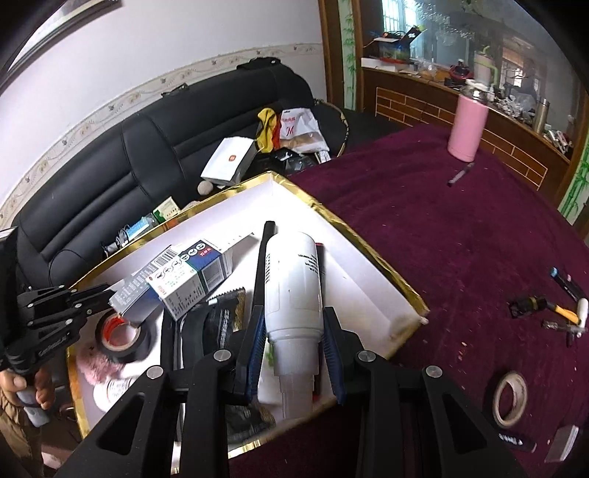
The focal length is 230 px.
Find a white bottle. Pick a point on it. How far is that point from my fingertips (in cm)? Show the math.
Where the fingertips would meet: at (293, 316), depth ≈ 12.9 cm
White bottle: at (294, 286), depth ≈ 10.8 cm
Ahead = object depth − fingertip depth = 10.8 − 12.9 = -2.1 cm
Right of the fingertips ≈ 0.0 cm
Down from the fingertips ≈ -2.1 cm
Total distance = √(ahead² + right² + down²) = √((-2.1)² + 0.0² + (-2.1)²) = 3.0 cm
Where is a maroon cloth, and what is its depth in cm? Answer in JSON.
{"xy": [460, 228], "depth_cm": 23.9}
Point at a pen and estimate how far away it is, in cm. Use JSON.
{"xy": [460, 174], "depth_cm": 30.6}
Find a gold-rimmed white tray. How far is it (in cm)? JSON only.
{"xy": [372, 253], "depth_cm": 18.2}
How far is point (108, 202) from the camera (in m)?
0.702
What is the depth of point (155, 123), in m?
0.720
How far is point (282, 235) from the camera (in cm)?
12.8
